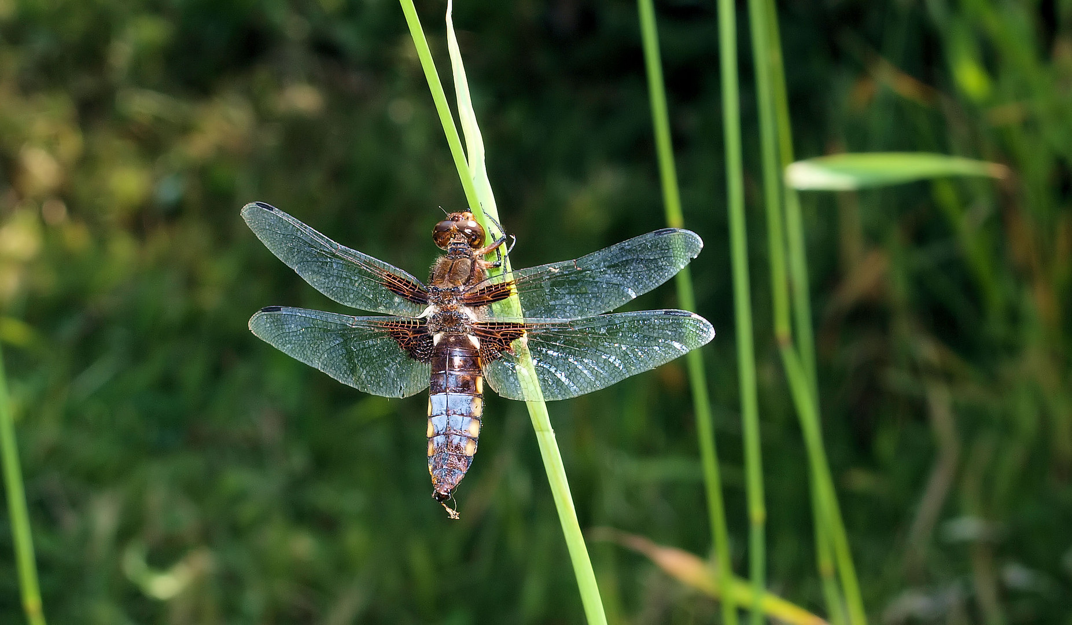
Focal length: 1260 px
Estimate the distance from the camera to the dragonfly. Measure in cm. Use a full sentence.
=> By my estimate, the dragonfly is 19.5 cm from the camera.
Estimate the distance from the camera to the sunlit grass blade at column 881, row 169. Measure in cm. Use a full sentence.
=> By my estimate, the sunlit grass blade at column 881, row 169 is 18.6 cm from the camera.
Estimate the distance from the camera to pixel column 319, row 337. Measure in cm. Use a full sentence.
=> By my estimate, pixel column 319, row 337 is 20.7 cm from the camera.
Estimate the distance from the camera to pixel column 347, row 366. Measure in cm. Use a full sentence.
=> By my estimate, pixel column 347, row 366 is 20.6 cm from the camera.
